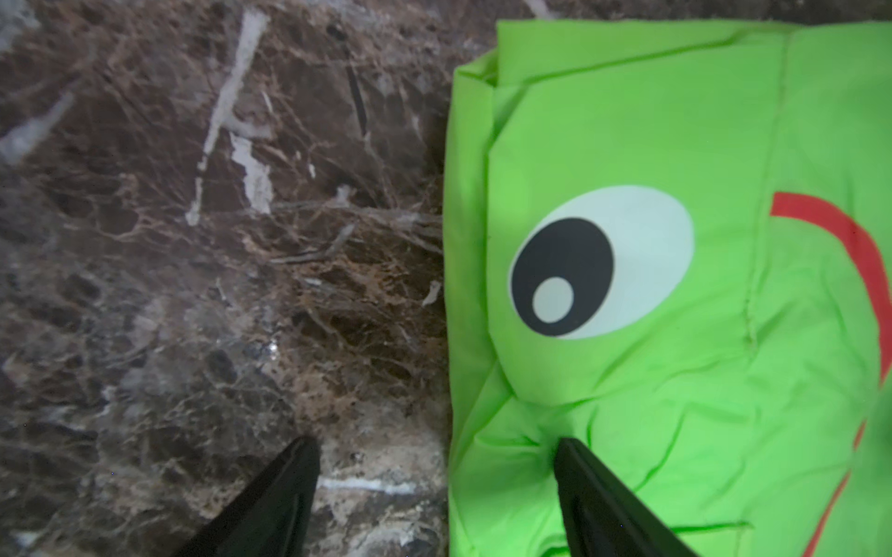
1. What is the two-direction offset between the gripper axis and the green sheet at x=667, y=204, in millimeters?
right 60 millimeters and up 67 millimeters
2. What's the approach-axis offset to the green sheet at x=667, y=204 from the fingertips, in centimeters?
1.8 centimeters
